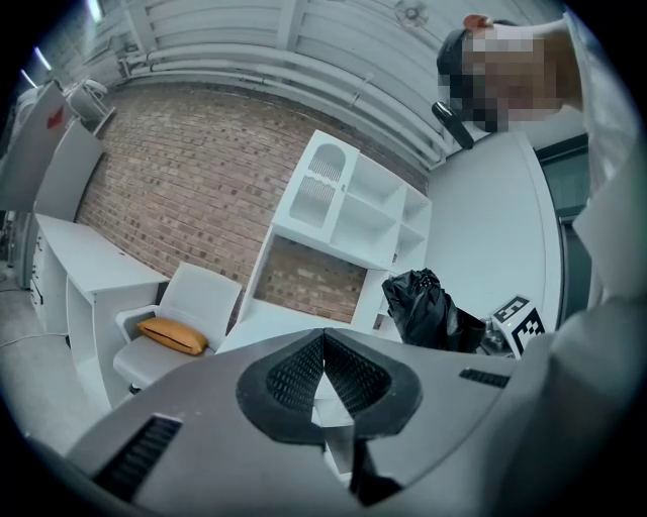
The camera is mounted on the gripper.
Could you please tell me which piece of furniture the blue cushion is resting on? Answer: A chair, but the cushion is orange
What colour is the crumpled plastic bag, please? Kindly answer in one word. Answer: Black
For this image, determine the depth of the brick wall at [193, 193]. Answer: about 82.2 centimeters
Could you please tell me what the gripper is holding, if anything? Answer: Nothing, it looks empty
